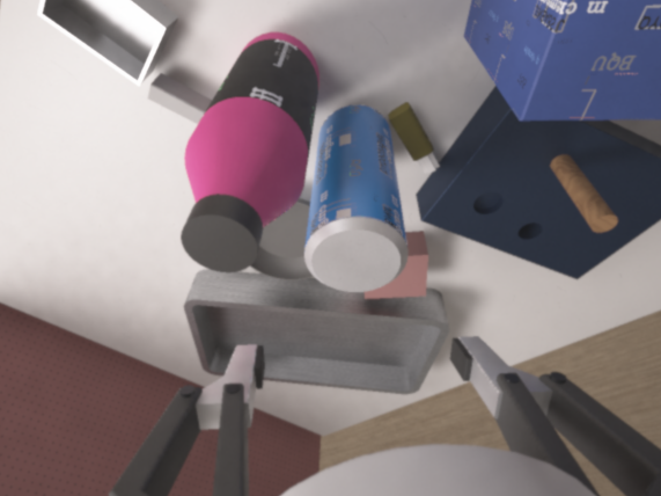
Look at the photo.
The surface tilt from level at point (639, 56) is 0°.
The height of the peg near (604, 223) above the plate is 6.2 cm.
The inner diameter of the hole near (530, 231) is 1.6 cm.
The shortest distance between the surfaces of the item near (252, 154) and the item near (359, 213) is 1.3 cm.
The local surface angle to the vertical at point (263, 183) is 26°.
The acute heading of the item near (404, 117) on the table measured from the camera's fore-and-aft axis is 36°.
